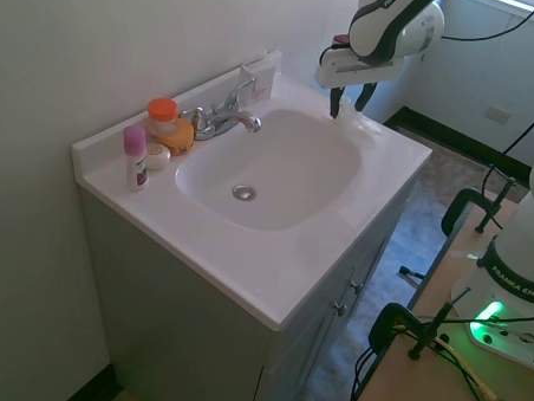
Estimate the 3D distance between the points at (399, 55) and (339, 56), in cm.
15.6
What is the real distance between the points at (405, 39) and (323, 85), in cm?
22.3
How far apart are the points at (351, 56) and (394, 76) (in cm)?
14.1
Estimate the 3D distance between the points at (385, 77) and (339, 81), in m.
0.118
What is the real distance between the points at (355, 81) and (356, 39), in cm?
20.5
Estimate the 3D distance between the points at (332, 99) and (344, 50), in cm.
13.0
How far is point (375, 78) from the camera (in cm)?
101.6
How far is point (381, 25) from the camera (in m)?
0.758
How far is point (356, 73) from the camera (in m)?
0.985
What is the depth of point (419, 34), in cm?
80.2
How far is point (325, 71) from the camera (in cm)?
95.0
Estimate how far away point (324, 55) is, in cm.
93.5
